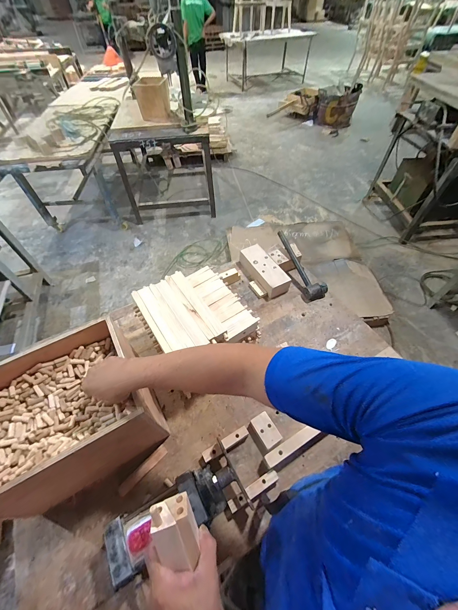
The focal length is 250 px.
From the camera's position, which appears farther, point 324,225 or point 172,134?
point 324,225

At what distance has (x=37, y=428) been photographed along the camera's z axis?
1.728 ft

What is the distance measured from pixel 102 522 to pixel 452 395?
0.696 m

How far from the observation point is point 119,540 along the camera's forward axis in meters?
0.460

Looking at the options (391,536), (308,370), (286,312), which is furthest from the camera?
(286,312)

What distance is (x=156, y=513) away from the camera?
0.334 m

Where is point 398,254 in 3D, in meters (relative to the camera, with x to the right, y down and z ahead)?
(1.475, -0.440, 2.165)

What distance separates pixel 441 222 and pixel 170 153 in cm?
242.0

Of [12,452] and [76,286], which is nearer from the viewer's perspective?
[12,452]

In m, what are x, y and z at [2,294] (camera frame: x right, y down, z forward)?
(-1.399, -0.062, 1.537)

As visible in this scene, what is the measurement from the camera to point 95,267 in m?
2.169

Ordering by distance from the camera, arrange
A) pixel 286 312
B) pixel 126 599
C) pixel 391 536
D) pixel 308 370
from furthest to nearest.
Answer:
pixel 286 312
pixel 126 599
pixel 308 370
pixel 391 536

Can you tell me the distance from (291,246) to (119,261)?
5.691ft

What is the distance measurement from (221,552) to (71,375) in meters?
0.513

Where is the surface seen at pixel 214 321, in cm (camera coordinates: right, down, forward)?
(-3.8, 4.2, 63.3)

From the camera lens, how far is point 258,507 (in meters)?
0.554

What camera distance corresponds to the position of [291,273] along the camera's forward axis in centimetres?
95.7

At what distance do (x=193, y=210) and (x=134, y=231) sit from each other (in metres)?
0.632

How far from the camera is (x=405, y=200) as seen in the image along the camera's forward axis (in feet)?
7.000

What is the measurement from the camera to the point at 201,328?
62.1 centimetres

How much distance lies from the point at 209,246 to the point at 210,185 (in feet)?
1.844

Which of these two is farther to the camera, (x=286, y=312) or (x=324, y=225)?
(x=324, y=225)

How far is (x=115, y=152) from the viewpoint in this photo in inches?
79.71
